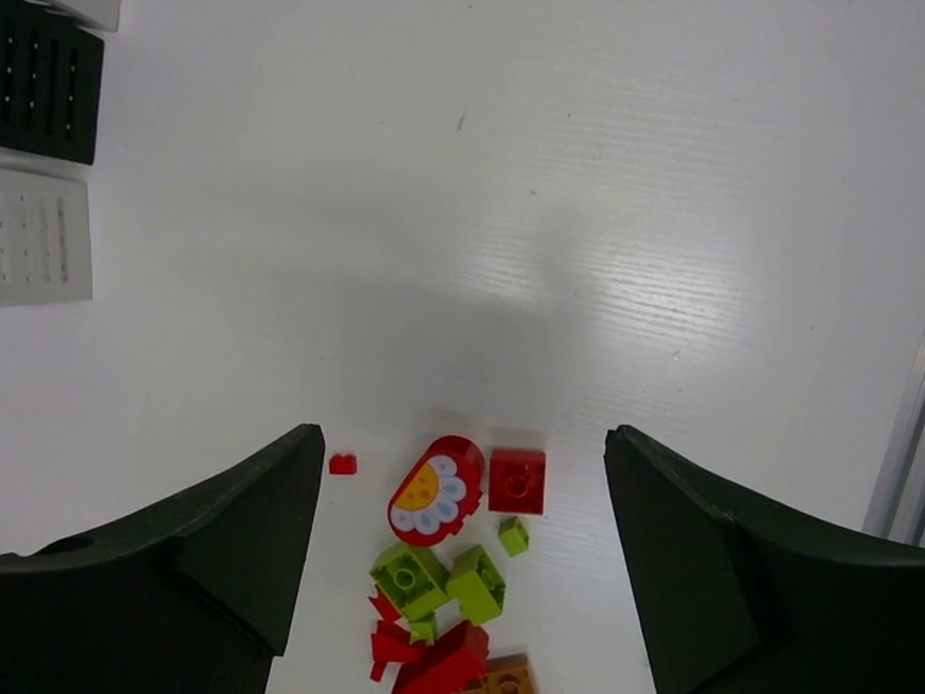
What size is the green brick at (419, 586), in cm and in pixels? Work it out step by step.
Physical size ≈ 4.6 cm
Edges: (389, 548), (436, 608)
Size in pixels = √((436 − 389)² + (608 − 548)²) = 76 px
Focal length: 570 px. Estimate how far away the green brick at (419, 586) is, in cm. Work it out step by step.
Depth = focal length × physical size ÷ size in pixels = 570 × 4.6 ÷ 76 = 34.5 cm
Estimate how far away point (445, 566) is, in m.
0.36
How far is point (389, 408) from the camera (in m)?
0.35
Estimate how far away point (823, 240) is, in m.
0.30
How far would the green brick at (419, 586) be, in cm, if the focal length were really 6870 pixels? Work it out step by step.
Depth = focal length × physical size ÷ size in pixels = 6870 × 4.6 ÷ 76 = 415.8 cm
